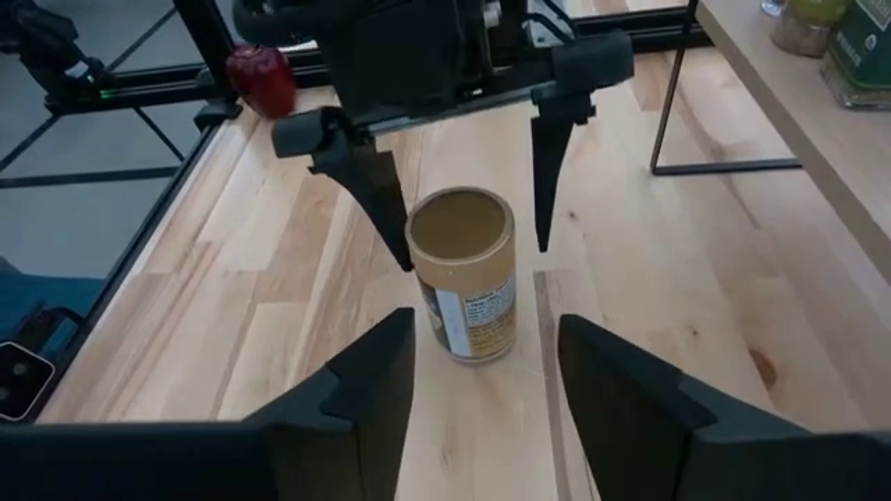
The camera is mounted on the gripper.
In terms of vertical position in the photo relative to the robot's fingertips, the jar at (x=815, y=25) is further up.
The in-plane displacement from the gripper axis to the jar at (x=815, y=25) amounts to 177 millimeters to the right and 85 millimeters up.
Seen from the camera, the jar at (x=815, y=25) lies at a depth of 229 millimeters.
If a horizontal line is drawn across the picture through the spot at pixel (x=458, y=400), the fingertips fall above it.
